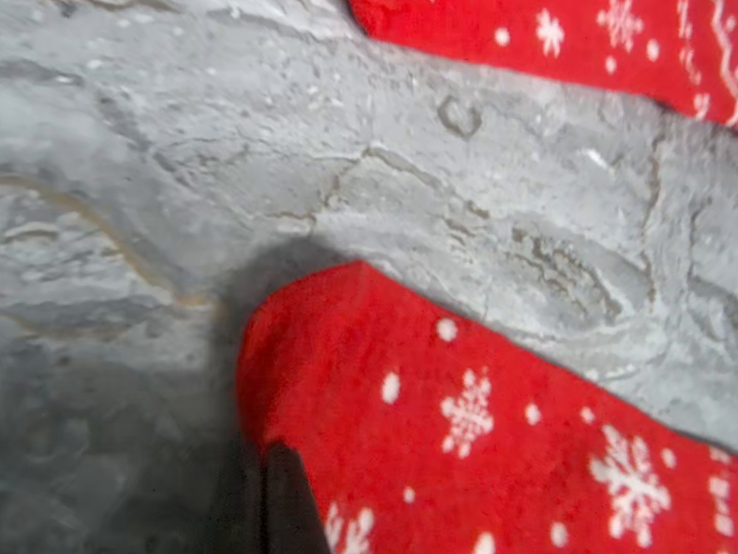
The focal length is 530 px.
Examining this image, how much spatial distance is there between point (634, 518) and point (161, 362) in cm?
12.0

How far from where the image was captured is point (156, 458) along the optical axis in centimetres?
10.1

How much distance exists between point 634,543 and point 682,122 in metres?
0.129

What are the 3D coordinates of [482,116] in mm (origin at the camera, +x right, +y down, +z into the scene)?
(31, -43, 153)

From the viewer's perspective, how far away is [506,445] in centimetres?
13.5

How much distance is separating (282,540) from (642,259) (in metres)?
0.144

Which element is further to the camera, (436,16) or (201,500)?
(436,16)

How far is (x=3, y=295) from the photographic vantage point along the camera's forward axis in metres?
0.088

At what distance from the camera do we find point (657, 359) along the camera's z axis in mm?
177

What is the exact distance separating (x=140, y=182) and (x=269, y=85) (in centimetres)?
3.8

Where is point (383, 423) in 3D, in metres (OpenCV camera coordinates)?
(0.002, 0.027, 0.119)

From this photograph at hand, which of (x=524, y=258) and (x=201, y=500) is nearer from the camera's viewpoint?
(x=201, y=500)

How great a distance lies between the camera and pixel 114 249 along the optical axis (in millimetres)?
99

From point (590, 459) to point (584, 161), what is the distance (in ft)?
0.257

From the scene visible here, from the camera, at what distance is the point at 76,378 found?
9.4 centimetres

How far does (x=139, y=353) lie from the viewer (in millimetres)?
100

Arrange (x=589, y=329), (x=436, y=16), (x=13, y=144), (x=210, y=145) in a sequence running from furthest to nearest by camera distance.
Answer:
(x=589, y=329), (x=436, y=16), (x=210, y=145), (x=13, y=144)

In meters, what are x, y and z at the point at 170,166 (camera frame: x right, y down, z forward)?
(-0.042, -0.022, 0.106)

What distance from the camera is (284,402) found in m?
0.107

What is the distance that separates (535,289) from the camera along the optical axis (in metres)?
0.155

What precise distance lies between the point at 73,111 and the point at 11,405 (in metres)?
0.053

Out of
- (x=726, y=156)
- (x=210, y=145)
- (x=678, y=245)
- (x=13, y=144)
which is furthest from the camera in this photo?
(x=726, y=156)

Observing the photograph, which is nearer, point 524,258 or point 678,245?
point 524,258
